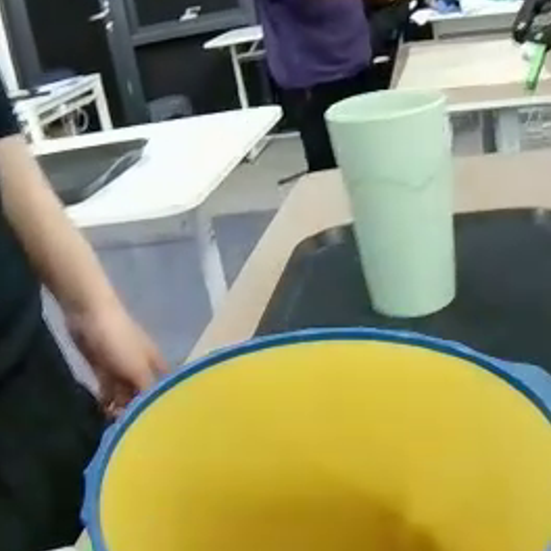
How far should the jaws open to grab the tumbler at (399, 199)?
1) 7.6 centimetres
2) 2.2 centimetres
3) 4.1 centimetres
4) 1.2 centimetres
1)
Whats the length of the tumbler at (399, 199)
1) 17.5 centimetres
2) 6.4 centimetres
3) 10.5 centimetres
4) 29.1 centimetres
1)
